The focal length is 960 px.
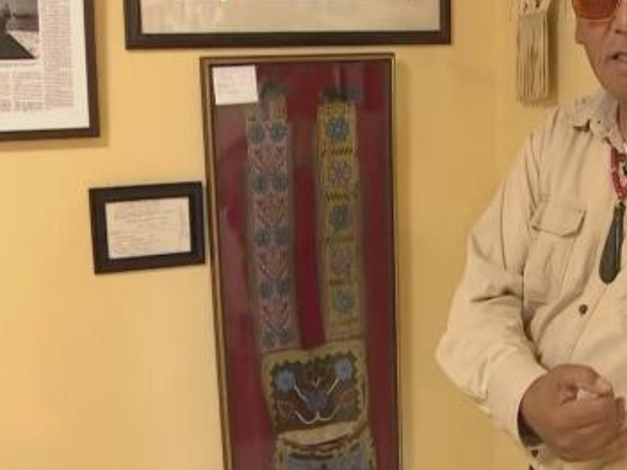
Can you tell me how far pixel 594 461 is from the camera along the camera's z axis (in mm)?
1302

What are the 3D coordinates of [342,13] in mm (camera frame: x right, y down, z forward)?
(63, -460, 1999)

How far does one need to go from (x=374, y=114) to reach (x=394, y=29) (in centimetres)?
19

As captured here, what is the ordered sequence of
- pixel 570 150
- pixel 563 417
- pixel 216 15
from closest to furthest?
pixel 563 417 < pixel 570 150 < pixel 216 15

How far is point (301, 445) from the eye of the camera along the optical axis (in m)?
2.10

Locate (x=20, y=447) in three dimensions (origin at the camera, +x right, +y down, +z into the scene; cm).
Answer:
(-57, 42, 198)

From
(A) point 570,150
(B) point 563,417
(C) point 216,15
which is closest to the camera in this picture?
(B) point 563,417

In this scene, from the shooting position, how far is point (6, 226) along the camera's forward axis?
1905 millimetres

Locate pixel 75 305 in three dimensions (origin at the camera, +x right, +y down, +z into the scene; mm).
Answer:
(-463, 138, 1967)

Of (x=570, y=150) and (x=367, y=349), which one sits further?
(x=367, y=349)

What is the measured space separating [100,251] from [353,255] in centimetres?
51

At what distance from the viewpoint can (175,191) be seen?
1.96 m

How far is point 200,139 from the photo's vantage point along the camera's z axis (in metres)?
1.97

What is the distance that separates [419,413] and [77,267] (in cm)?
83

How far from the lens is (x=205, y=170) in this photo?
197cm

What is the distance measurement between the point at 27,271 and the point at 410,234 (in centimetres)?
80

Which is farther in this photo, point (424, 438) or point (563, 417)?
point (424, 438)

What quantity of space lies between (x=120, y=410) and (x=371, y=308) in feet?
1.83

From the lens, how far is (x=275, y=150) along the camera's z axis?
1.98 meters

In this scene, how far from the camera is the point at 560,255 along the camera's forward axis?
141cm

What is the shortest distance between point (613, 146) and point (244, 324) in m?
0.93

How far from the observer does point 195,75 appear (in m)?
1.95
